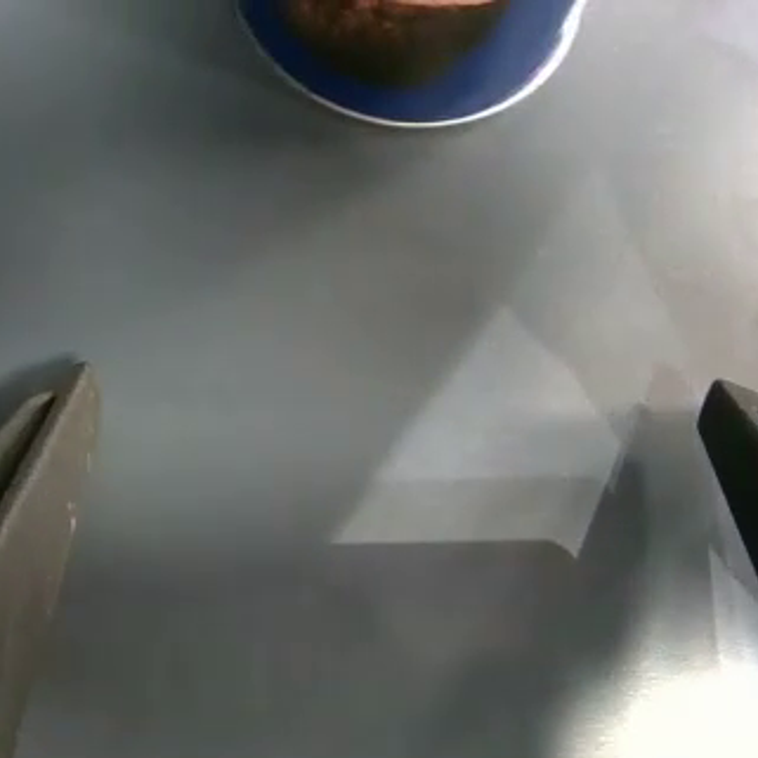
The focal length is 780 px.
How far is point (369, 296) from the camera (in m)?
0.142
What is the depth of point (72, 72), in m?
0.148
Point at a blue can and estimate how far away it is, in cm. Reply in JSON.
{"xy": [409, 62], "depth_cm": 13.3}
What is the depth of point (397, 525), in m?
0.134
